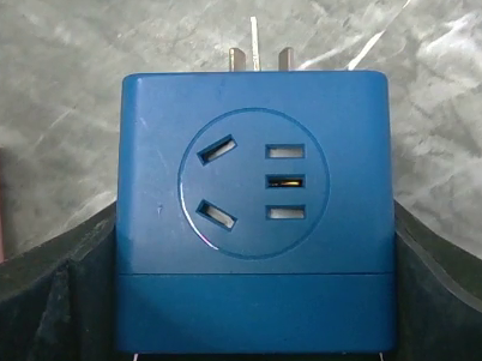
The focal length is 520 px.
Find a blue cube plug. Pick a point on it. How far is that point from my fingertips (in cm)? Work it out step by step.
Where the fingertips would meet: at (261, 202), depth ≈ 14.9 cm
Blue cube plug: at (255, 228), depth ≈ 10.6 cm
Forward = object depth − fingertip depth = 10.6 − 14.9 = -4.3 cm
Right of the fingertips ≈ 0.1 cm
Down from the fingertips ≈ 0.0 cm
Distance = √(forward² + right² + down²) = √((-4.3)² + 0.1² + 0.0²) = 4.3 cm
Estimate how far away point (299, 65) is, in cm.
17.4
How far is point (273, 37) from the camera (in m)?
0.17
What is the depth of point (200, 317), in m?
0.10
